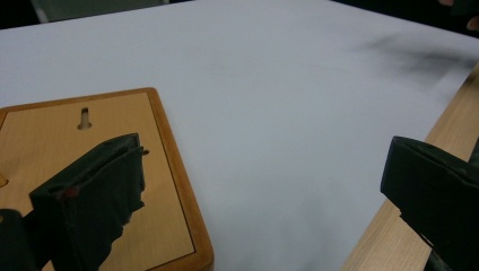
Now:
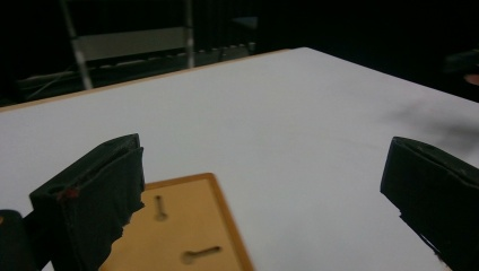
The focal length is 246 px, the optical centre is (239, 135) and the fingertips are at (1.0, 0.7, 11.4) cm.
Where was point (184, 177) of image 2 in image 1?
[121, 91]
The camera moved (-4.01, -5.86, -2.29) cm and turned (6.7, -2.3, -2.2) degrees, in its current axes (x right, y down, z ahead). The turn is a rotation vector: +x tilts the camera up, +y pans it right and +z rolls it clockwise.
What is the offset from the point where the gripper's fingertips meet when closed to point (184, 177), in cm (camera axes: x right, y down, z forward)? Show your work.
In image 1: (121, 91)
Lens distortion: small
With the camera's turn undone = (121, 91) rotated by (-6.7, 2.3, 2.2) degrees = (136, 117)
Parallax in y = 117 - 177 = -60 px
Pixels from centre = 117 - 135 = -18 px
Depth = (focal length · move down - pixels from centre · move ahead) / parallax = (246 · (-5.86) - (-18) · (-2.29)) / (-60) = (-1441.56 - 41.22) / (-60) = -1482.78 / (-60) = 24.7 cm
Right of the camera = (x - centre x) · depth / focal length = (184 - 239) · 24.7 / 246 = -5.5 cm
Down from the camera = (y - centre y) · depth / focal length = (177 - 135) · 24.7 / 246 = 4.2 cm
Offset = (right, down, depth) - fingertips = (-5.5, 4.2, 24.7) - (1.0, 0.7, 11.4) = (-6.5, 3.5, 13.3) cm
Between the fingers? no
